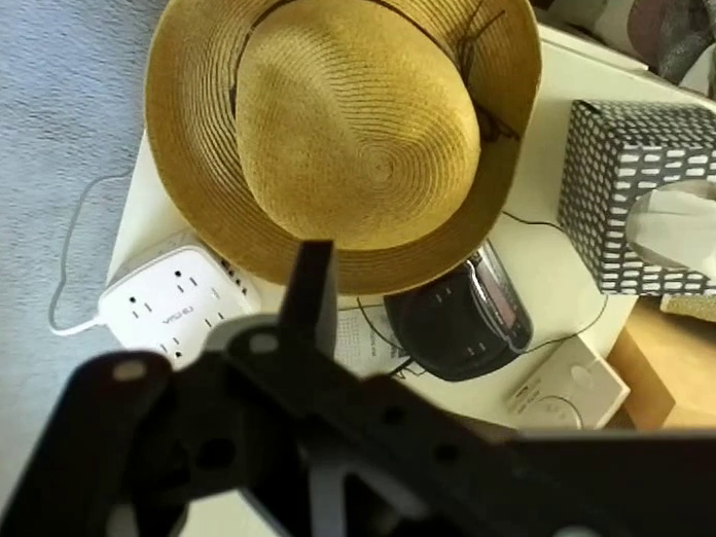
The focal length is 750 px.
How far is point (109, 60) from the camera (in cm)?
128.6
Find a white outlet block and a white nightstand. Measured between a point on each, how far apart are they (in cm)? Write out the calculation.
White outlet block: pixel (181, 299), depth ≈ 63.2 cm
White nightstand: pixel (550, 64), depth ≈ 61.1 cm
Offset across the image ≈ 36.2 cm
Depth offset = 63.2 − 61.1 = 2.1 cm
Distance = √(offset across the image² + depth offset²) = √(36.2² + 2.1²) = 36.3 cm
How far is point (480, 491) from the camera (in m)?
0.077
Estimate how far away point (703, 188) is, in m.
0.516
